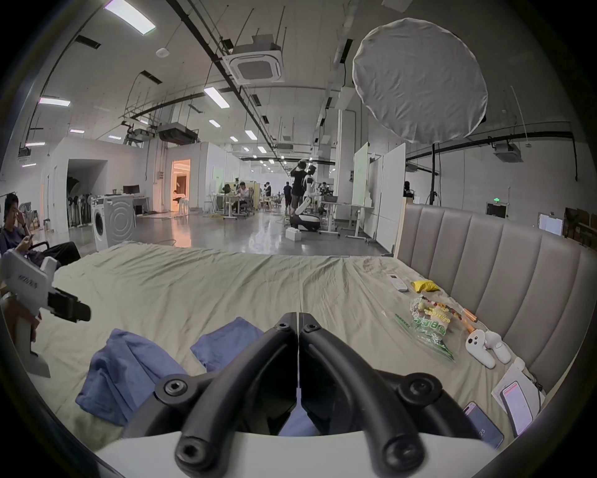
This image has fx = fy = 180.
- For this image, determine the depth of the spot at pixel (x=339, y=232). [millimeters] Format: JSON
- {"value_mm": 3995}
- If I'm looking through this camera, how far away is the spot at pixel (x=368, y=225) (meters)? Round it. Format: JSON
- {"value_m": 3.85}
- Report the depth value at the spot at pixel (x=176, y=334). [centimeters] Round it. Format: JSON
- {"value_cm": 32}
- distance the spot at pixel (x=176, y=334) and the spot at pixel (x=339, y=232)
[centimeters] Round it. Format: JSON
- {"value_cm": 389}
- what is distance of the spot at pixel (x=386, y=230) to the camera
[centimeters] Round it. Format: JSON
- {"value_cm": 285}
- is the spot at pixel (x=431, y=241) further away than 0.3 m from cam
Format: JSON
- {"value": true}
